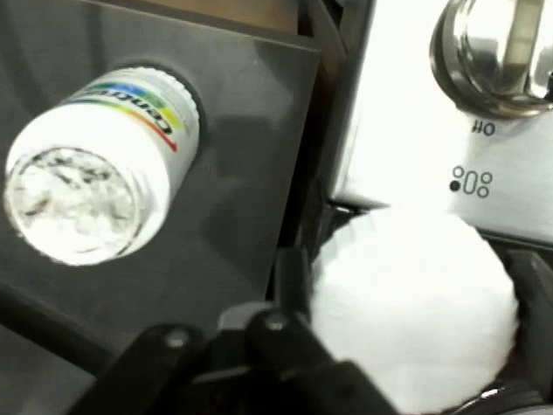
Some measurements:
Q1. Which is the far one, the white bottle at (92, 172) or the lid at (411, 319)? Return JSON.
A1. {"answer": "white bottle"}

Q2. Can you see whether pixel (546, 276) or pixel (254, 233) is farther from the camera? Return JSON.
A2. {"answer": "pixel (254, 233)"}

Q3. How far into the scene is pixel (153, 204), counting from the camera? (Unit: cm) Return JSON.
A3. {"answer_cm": 20.6}

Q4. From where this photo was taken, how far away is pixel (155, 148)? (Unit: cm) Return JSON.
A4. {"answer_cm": 20.9}

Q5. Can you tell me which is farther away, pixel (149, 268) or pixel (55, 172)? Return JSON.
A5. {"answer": "pixel (149, 268)"}

